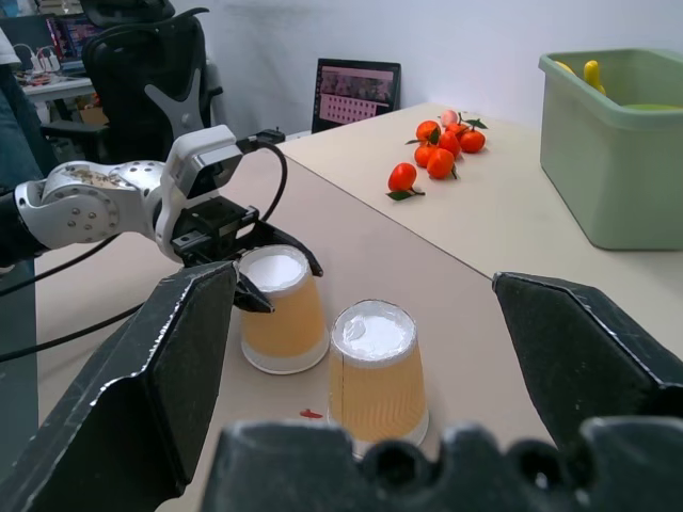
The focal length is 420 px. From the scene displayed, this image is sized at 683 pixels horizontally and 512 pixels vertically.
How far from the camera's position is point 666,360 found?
6.0 centimetres

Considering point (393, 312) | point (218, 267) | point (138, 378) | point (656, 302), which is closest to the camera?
point (138, 378)

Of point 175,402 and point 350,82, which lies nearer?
point 175,402

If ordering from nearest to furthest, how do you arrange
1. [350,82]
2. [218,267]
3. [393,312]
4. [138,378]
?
[138,378]
[218,267]
[393,312]
[350,82]

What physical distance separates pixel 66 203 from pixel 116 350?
0.33 m

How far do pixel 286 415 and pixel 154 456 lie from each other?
260 mm

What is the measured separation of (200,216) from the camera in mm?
334

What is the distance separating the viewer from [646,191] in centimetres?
38.4

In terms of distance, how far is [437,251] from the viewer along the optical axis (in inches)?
19.06

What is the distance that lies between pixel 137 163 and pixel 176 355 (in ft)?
1.16

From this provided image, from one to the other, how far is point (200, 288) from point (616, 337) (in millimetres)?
69

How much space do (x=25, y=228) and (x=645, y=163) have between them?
52.6 centimetres

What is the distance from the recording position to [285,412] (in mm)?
309

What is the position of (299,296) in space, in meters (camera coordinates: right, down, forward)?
(-0.025, 0.030, 0.312)

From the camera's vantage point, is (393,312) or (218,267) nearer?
(218,267)

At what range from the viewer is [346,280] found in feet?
1.46

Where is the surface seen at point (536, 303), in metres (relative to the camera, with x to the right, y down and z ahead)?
(0.040, 0.010, 0.084)

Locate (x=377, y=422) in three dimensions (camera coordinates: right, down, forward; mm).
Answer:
(26, 101, 255)

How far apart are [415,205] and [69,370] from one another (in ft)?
1.41

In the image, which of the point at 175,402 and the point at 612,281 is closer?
the point at 175,402

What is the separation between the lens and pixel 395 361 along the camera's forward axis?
24.0cm

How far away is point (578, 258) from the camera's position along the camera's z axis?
0.44m

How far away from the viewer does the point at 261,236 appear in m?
0.37
